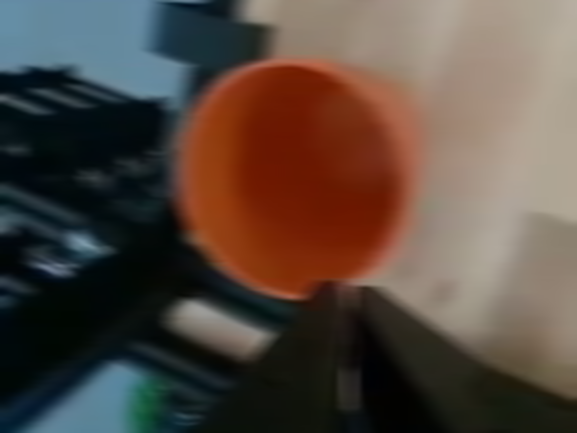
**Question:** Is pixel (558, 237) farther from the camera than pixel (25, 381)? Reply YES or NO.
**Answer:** YES

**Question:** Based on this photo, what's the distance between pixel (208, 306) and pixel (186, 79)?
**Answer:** 119 millimeters

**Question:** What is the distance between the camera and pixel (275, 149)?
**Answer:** 283 millimeters

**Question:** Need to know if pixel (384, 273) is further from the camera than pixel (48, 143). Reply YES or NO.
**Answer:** NO

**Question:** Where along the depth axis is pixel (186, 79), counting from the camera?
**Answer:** 334 millimeters

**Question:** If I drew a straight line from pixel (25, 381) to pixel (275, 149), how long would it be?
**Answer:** 133 millimeters

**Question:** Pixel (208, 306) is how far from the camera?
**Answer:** 353 millimeters

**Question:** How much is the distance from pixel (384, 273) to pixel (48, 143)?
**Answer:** 223 millimeters

